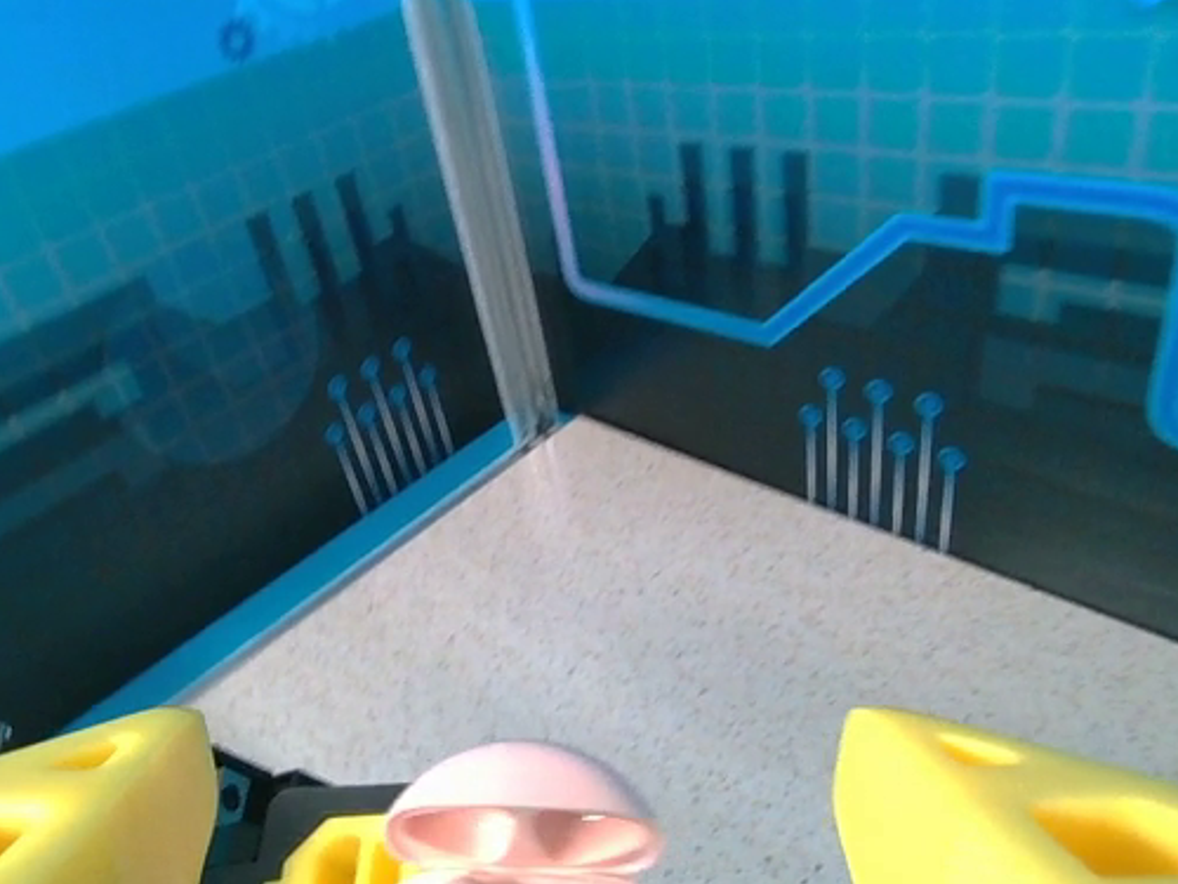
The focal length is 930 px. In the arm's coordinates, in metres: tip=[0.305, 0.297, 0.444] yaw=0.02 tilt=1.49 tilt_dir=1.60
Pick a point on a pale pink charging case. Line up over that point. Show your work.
Pale pink charging case: at (531, 838)
Where the gripper would land: below the picture
Gap right in the picture ≈ -0.010 m
Gap up in the picture ≈ 0.036 m
Picture right, in the arm's axes = (cos(yaw), sin(yaw)) = (cos(0.02), sin(0.02)) = (1.000, 0.020)
Picture up, in the arm's axes = (-sin(yaw), cos(yaw)) = (-0.020, 1.000)
Move = gap right × picture right + gap up × picture up = -0.010 × (1.000, 0.020) + 0.036 × (-0.020, 1.000) = (-0.011, 0.036) m
Goal = tip + move = (0.305, 0.297) + (-0.011, 0.036) = (0.294, 0.333) m
Distance to move = √((-0.011)² + 0.036²) = 0.038 m
Lined up before moving (within 0.02 m)? 0.038 ≥ 0.02, so no
